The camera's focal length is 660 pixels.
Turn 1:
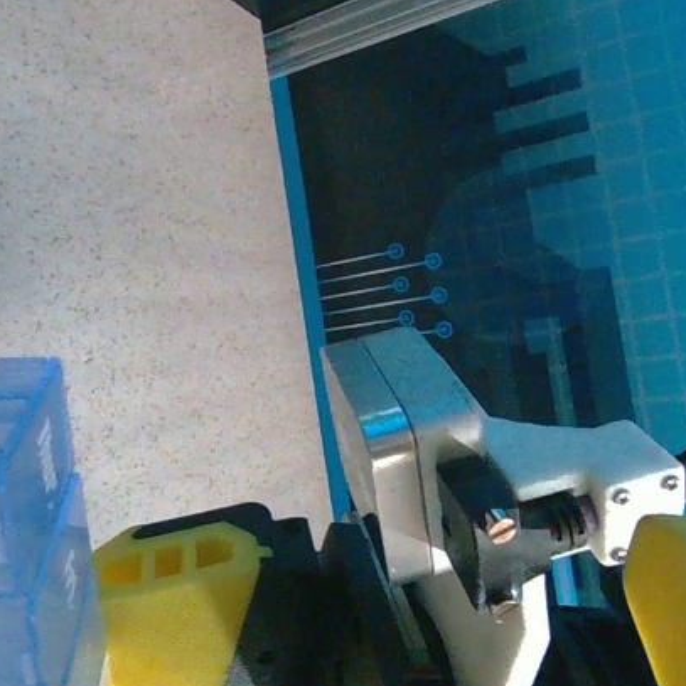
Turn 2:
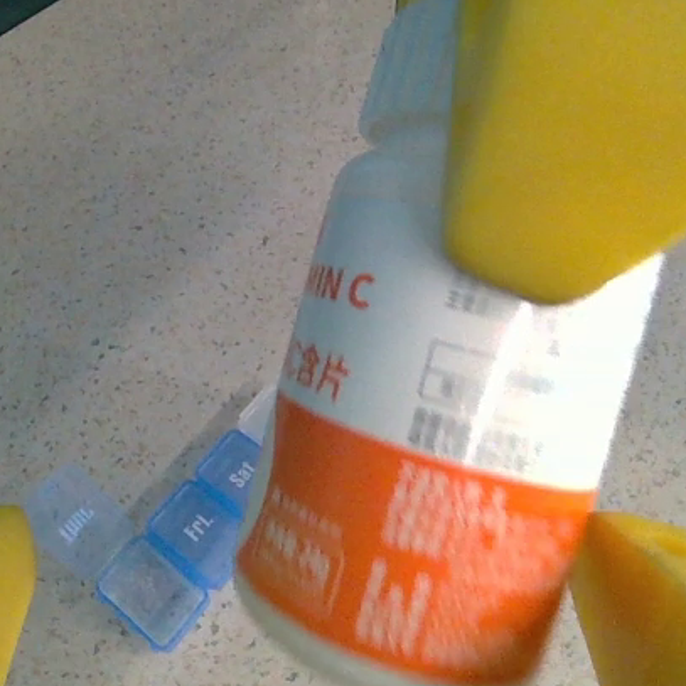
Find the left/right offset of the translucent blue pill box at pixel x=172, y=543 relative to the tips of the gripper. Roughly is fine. 5 centimetres to the left
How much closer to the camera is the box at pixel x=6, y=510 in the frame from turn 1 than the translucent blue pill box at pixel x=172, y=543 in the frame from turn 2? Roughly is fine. 15 centimetres
